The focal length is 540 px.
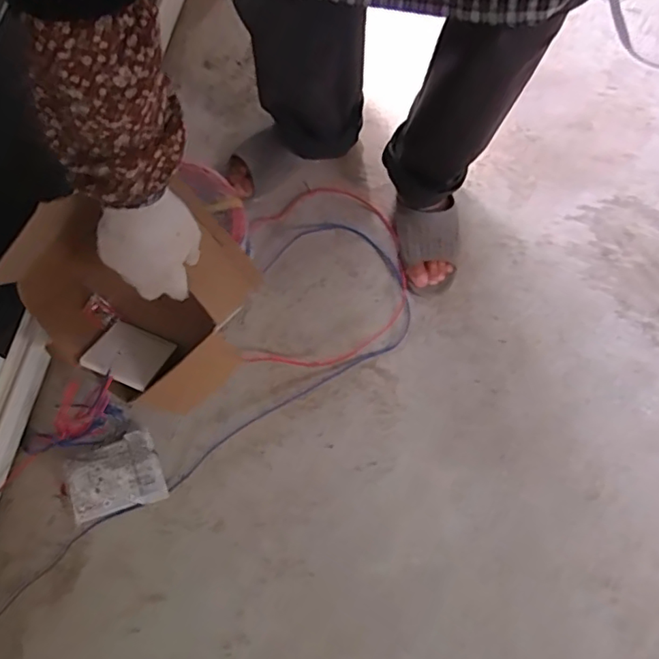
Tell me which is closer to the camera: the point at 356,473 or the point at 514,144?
the point at 356,473

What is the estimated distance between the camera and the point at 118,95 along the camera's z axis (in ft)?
1.26

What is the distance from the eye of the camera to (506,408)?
76.3cm

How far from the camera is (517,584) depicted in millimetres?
692

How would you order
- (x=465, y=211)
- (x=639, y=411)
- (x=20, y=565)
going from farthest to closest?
(x=465, y=211) > (x=639, y=411) > (x=20, y=565)

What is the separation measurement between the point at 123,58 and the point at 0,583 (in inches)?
24.46

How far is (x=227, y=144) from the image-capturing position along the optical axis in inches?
34.27

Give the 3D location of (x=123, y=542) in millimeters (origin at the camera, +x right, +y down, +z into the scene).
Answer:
(-262, 270, 658)

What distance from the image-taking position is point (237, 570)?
656 mm

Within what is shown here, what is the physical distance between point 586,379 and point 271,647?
1.825 feet

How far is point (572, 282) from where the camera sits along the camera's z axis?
85.2cm

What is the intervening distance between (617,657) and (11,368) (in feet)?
2.68

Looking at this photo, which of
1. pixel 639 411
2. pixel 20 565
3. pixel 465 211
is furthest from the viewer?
pixel 465 211

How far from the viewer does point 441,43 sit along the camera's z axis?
634 millimetres

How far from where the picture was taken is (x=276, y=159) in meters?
0.82

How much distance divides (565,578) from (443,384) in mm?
285

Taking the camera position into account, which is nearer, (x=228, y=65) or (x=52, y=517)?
(x=52, y=517)

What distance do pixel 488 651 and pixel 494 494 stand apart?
7.40 inches

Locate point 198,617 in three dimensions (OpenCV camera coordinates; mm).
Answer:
(-160, 352, 636)

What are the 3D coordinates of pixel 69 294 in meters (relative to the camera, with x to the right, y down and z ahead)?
(-0.311, -0.041, 0.631)

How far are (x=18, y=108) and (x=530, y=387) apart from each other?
717 millimetres

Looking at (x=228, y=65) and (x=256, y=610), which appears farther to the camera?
(x=228, y=65)

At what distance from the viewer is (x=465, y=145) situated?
0.69 m
